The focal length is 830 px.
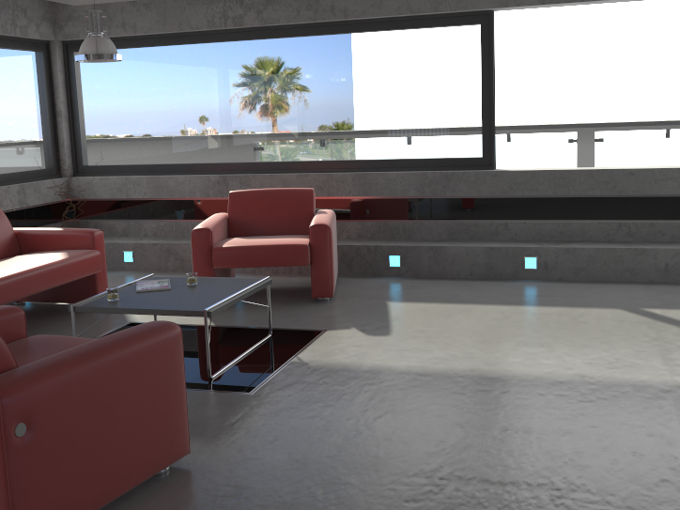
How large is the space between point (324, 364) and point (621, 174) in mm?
3798

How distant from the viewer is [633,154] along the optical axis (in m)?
9.81

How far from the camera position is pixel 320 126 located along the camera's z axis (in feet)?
27.9

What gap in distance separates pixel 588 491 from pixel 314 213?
462cm

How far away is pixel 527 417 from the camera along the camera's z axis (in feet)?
13.9

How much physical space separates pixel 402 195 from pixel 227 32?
2.49 m

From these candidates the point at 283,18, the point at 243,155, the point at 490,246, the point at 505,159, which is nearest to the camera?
the point at 490,246

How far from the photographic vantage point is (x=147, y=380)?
11.6 ft

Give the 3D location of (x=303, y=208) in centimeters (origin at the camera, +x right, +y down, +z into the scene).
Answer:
(-33, -43, 763)

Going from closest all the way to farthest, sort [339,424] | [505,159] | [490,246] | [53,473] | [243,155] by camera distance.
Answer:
[53,473]
[339,424]
[490,246]
[243,155]
[505,159]

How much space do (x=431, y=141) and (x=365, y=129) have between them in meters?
0.68

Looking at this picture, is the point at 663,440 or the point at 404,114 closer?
the point at 663,440

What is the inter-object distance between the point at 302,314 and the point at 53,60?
4570 millimetres

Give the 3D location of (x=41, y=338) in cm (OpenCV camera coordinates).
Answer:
(-148, 41, 413)

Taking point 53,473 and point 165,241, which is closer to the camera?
point 53,473

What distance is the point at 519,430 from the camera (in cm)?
408

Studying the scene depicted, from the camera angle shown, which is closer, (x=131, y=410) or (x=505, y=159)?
(x=131, y=410)

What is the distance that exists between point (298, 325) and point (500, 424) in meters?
2.39

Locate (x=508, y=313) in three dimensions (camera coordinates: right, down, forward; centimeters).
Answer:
(129, 44, 639)

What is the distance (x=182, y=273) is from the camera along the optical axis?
851 cm

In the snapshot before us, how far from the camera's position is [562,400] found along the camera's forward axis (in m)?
4.47

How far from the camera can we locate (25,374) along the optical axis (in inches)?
119

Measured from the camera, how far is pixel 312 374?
16.7 ft
